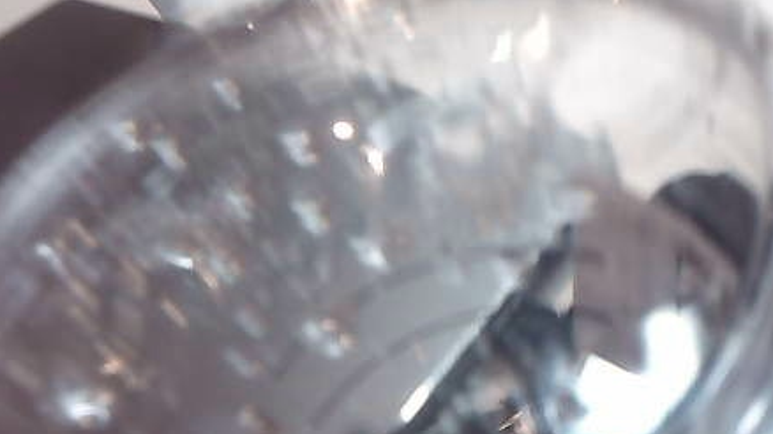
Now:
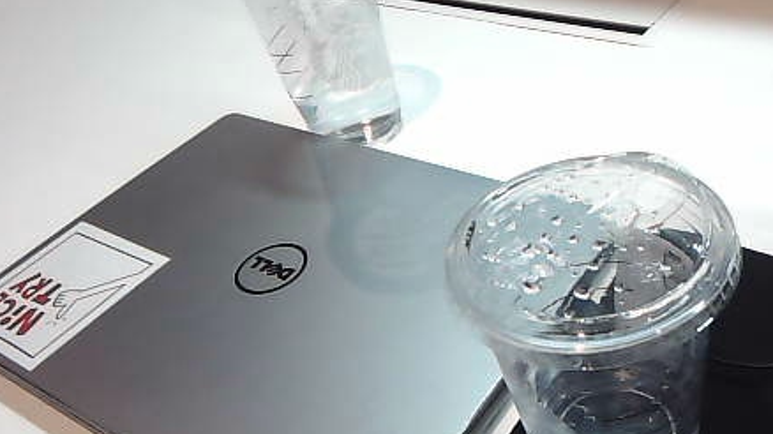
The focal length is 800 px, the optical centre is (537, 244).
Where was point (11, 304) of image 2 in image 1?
out of view
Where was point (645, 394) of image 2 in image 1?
out of view
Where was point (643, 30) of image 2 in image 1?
out of view
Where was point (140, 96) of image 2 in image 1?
out of view
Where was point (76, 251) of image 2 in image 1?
out of view
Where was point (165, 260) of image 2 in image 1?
out of view
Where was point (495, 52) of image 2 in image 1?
out of view
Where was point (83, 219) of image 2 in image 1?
out of view
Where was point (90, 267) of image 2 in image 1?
out of view
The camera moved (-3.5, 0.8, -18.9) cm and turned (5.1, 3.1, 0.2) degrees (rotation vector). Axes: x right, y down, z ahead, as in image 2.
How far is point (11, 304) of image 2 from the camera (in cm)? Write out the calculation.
Same point in image 1: out of view, so can't triangulate
Estimated depth ≈ 45.4 cm
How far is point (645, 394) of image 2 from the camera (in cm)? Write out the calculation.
Same point in image 1: out of view, so can't triangulate
Estimated depth ≈ 25.8 cm
